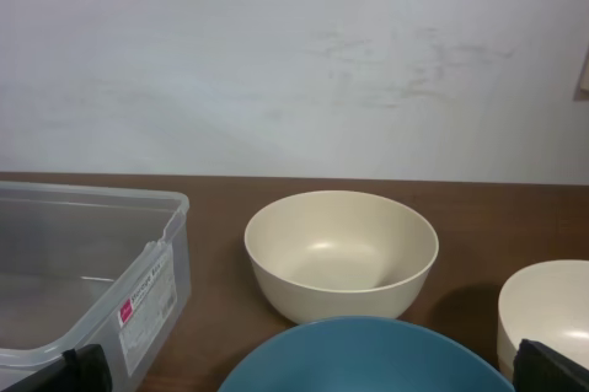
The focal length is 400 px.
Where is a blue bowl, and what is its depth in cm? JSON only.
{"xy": [358, 379], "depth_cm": 26.4}
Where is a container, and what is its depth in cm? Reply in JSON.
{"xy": [63, 256], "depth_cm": 38.9}
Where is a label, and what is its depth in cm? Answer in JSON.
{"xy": [145, 311], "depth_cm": 28.0}
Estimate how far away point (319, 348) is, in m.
0.26
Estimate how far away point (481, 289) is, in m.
0.39
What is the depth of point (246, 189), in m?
0.60
